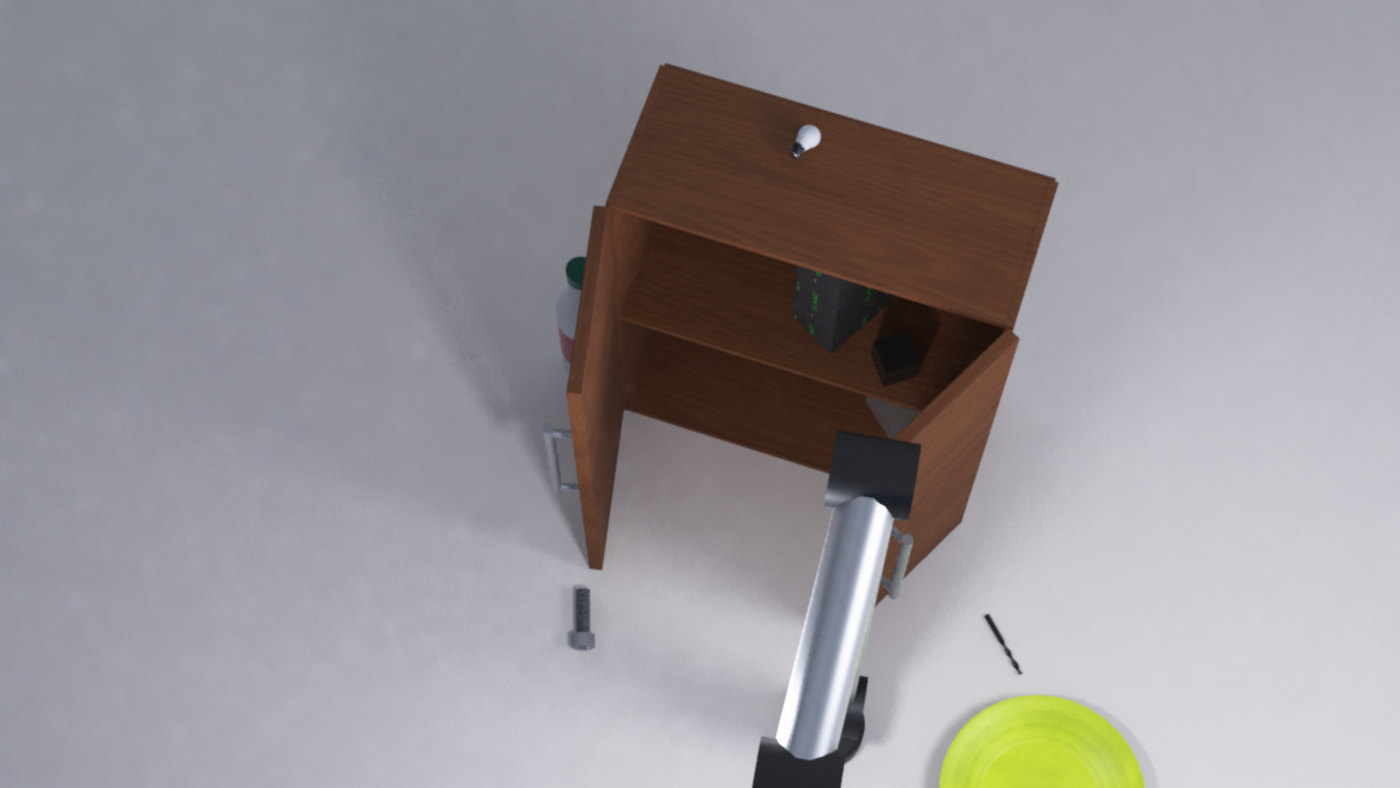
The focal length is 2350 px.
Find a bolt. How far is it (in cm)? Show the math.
Location: (583, 622)
Edges: (583, 588), (583, 650)
Apparent span = 650 - 588 = 62 px
True span ~ 6.8 cm
Distance = focal length * true span / apparent span = 2350 * 6.8 / 62 = 257.7 cm
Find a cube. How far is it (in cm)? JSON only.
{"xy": [895, 358], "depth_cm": 230.1}
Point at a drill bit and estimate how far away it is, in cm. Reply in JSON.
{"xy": [1002, 642], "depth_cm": 248.5}
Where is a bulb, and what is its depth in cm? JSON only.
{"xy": [804, 141], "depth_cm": 213.8}
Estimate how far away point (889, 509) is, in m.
1.887
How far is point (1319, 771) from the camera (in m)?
2.438
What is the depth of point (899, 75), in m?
2.753
